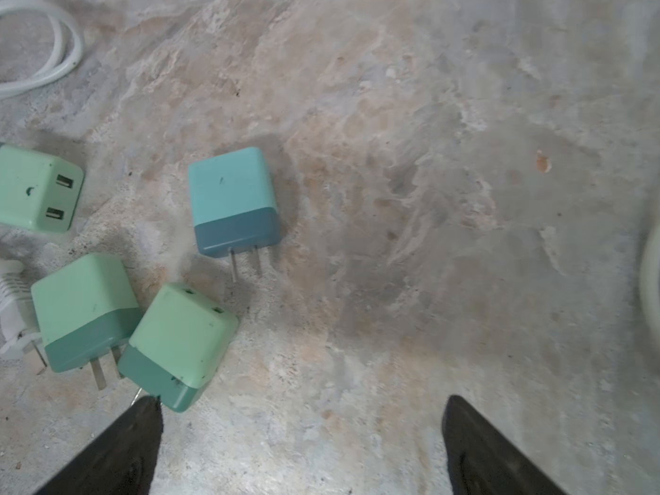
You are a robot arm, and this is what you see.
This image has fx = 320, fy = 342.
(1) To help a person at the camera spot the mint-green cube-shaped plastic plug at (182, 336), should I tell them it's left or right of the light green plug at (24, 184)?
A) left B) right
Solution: B
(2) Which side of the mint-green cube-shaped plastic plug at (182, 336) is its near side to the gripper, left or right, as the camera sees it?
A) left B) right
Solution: B
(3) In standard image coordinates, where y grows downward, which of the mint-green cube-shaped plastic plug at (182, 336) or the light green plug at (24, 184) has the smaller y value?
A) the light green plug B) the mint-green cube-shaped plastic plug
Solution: A
